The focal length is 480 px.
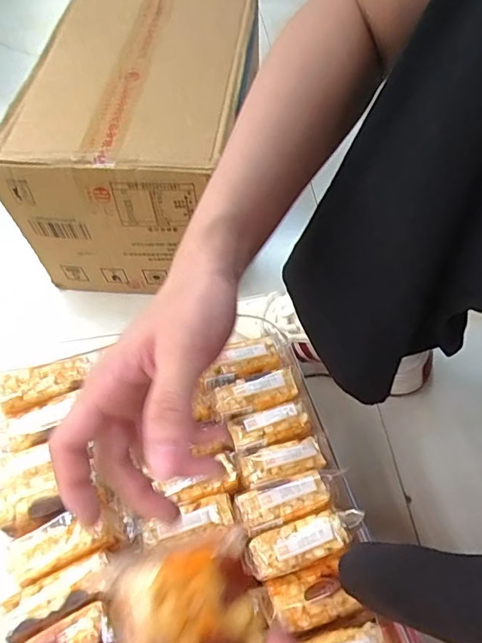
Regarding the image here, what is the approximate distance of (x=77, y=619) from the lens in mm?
310

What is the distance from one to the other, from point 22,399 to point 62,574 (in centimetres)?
14.5

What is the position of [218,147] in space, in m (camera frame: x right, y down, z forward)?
(-0.022, -0.174, 0.501)

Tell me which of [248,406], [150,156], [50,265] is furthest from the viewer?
[50,265]

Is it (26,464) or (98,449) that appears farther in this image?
(26,464)

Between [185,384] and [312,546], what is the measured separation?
0.25 metres

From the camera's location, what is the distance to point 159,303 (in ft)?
0.77

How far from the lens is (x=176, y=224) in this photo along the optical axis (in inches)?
21.21

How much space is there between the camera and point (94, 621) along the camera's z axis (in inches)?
12.06

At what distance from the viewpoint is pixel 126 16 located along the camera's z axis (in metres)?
0.64

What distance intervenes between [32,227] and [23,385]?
236mm

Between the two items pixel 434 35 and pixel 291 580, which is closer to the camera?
pixel 434 35

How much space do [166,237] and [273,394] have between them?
221 mm

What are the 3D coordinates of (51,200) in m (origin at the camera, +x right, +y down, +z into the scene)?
(-0.200, -0.127, 0.529)

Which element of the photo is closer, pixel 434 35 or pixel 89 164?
pixel 434 35

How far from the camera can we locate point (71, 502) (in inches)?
8.72

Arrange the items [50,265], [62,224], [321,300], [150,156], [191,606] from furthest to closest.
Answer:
1. [50,265]
2. [62,224]
3. [150,156]
4. [321,300]
5. [191,606]

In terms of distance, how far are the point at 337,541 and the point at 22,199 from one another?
46.6 cm

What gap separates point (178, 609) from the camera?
0.555 feet

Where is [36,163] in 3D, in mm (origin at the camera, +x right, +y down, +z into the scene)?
(-209, -160, 514)

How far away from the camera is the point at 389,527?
480 mm

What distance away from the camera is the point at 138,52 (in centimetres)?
60.8

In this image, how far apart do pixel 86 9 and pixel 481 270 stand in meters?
0.66
